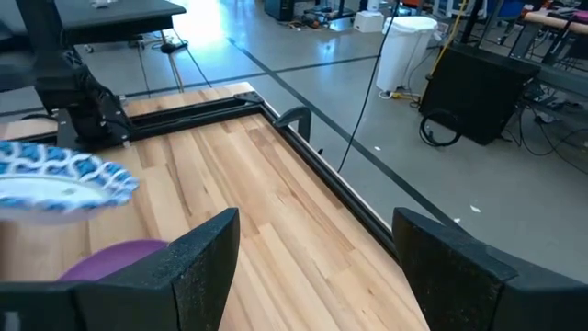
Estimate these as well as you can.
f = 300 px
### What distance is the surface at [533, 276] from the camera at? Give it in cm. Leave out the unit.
5.9

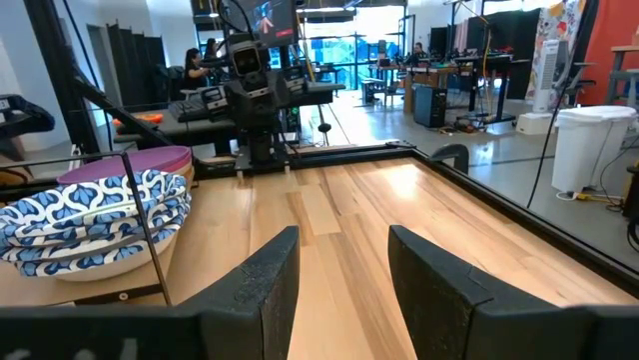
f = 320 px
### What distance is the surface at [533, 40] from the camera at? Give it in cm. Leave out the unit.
449.6

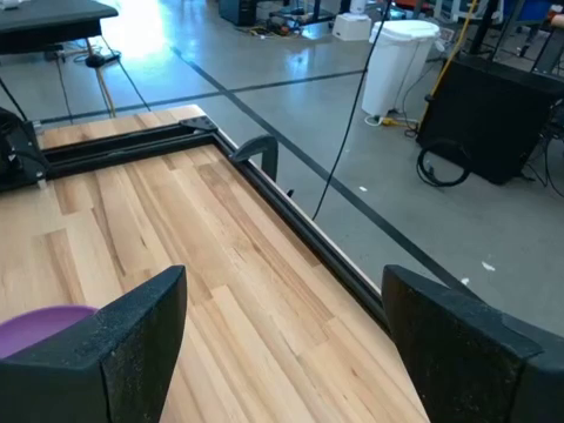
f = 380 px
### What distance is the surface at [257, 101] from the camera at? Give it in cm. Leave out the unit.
299.3

